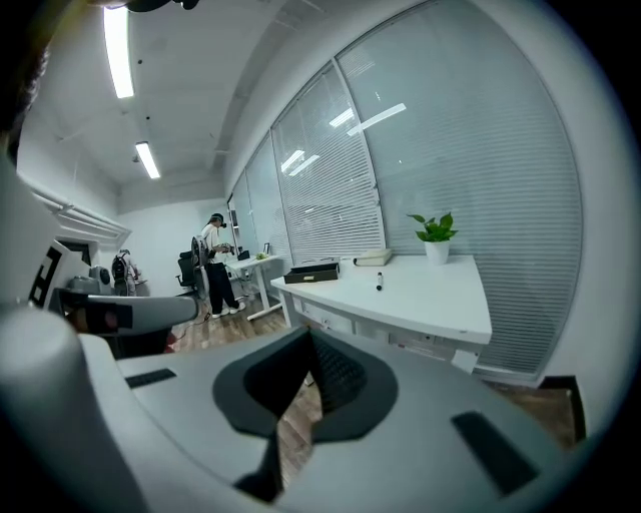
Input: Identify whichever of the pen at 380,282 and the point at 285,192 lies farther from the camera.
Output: The point at 285,192.
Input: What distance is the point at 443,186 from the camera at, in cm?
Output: Roughly 55.8 cm.
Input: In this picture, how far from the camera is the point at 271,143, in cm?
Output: Roughly 156.4 cm.
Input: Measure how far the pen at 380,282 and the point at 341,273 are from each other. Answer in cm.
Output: Roughly 26.1 cm.
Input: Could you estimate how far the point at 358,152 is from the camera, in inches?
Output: Roughly 33.5 in.
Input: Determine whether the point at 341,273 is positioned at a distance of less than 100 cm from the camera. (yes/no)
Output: Yes.
